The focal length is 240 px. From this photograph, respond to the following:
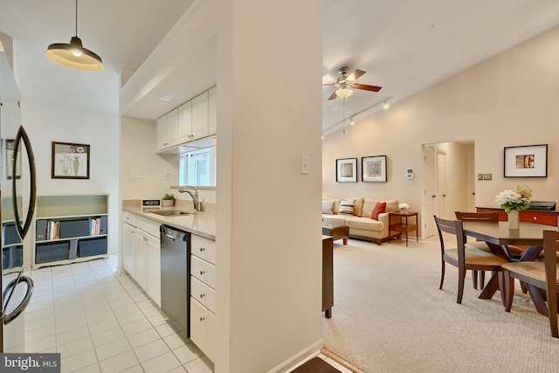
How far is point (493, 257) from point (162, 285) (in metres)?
3.22

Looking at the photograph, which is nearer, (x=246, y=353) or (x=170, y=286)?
(x=246, y=353)

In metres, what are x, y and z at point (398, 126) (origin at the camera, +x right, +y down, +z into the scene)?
(2.81, -1.42, 5.61)

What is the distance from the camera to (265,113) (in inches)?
55.7

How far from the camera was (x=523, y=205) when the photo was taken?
2400 millimetres

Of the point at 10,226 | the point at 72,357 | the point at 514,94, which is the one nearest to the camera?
the point at 10,226

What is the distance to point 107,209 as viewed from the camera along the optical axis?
4.11m

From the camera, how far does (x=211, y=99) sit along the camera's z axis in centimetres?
231

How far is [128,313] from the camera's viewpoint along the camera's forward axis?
7.54 feet

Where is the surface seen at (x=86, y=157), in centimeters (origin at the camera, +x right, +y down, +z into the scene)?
(-329, -49, 404)

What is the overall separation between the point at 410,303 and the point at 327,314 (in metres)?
0.93

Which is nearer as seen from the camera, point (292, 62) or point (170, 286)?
point (292, 62)

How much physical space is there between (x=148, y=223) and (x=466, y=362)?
288 cm

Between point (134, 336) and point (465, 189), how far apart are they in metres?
8.26

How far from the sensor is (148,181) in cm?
360

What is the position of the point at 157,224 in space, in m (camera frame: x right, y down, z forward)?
(-1.15, 0.36, 2.25)

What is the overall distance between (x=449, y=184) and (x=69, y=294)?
309 inches

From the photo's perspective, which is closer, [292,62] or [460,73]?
[292,62]

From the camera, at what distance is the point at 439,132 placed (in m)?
5.01

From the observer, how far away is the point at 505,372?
151cm

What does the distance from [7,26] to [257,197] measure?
3.08 m

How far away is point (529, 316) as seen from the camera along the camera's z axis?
214cm

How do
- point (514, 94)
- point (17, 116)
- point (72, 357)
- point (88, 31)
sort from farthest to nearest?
point (514, 94) > point (88, 31) > point (72, 357) > point (17, 116)
